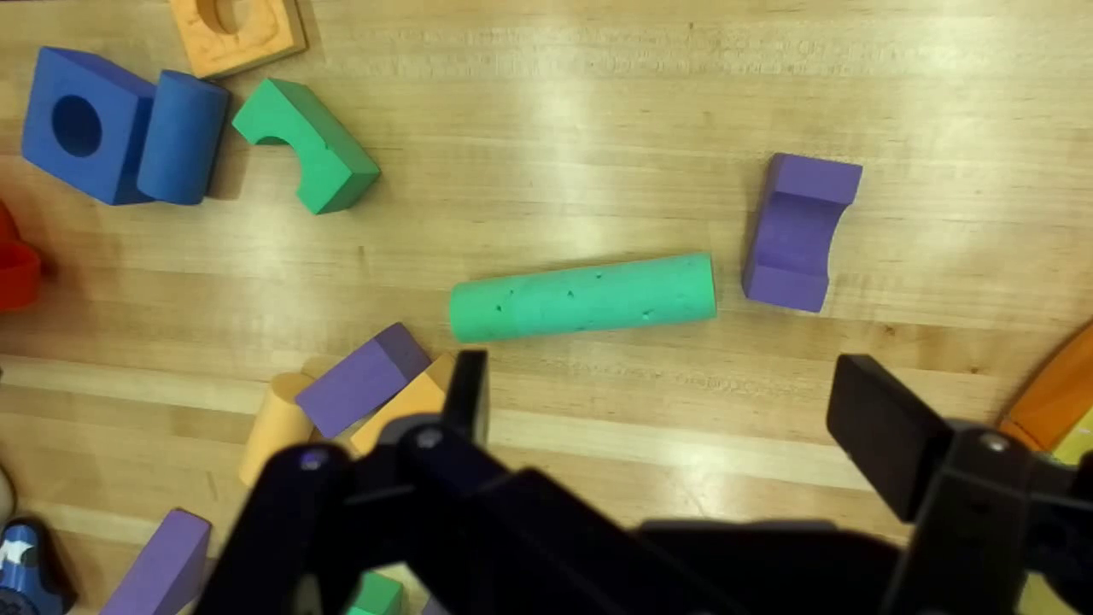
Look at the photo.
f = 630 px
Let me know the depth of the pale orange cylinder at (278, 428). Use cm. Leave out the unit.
42.1
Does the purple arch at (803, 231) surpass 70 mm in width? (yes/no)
No
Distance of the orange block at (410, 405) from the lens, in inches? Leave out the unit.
15.4
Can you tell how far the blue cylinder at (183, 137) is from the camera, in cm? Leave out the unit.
39.3
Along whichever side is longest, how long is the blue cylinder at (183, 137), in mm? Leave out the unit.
80
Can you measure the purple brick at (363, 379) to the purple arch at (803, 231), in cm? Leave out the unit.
27.3
